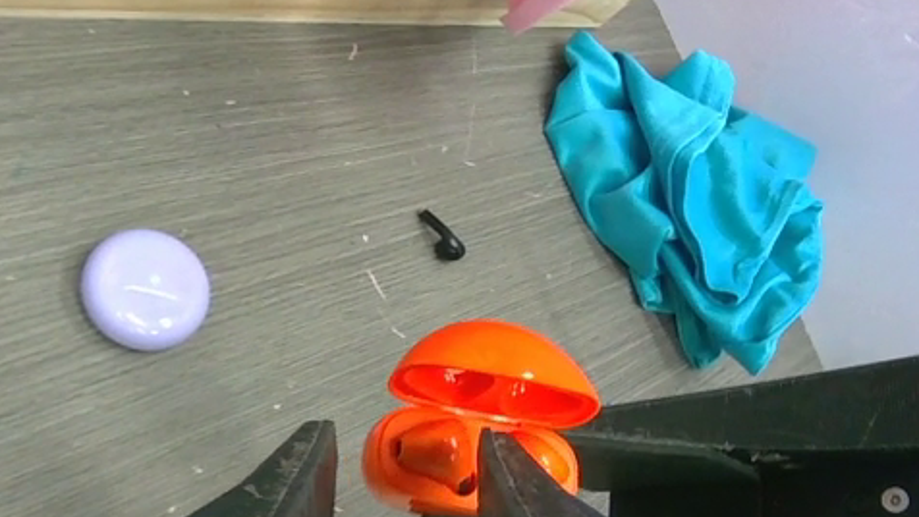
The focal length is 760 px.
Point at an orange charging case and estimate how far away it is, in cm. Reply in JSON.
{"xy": [479, 377], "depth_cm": 16.3}
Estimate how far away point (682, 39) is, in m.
0.640
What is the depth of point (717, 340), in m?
0.469
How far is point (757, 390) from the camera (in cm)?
18.1
